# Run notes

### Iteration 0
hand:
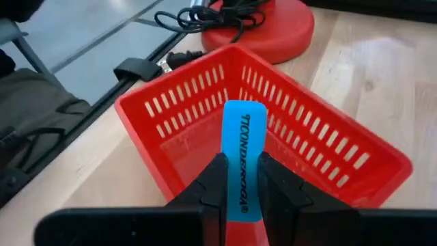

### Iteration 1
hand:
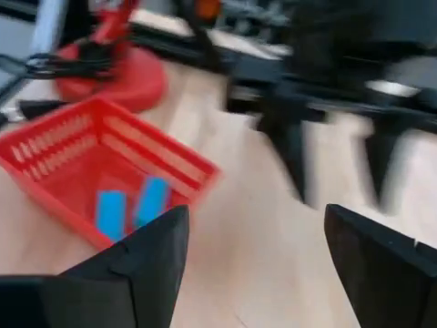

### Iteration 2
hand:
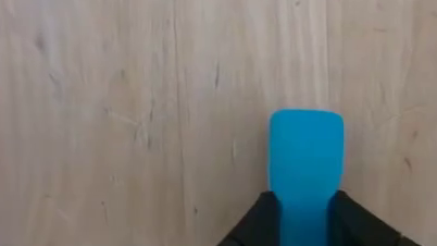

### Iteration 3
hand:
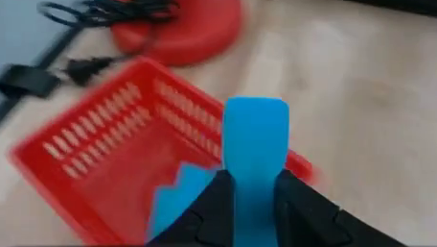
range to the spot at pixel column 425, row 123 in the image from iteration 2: 10 cm
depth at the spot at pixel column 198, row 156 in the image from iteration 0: 19 cm
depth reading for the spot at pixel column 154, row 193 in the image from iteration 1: 27 cm
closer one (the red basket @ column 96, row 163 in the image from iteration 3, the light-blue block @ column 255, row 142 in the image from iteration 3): The light-blue block
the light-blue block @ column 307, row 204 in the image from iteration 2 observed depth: 9 cm
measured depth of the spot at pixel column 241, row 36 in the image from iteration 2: 10 cm
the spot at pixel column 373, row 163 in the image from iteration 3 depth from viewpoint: 24 cm
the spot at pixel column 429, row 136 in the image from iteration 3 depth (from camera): 26 cm
